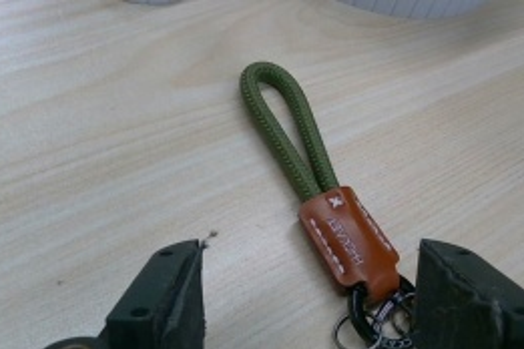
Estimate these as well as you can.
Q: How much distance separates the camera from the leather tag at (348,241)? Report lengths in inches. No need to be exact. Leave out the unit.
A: 6
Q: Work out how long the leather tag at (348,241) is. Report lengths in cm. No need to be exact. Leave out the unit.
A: 4
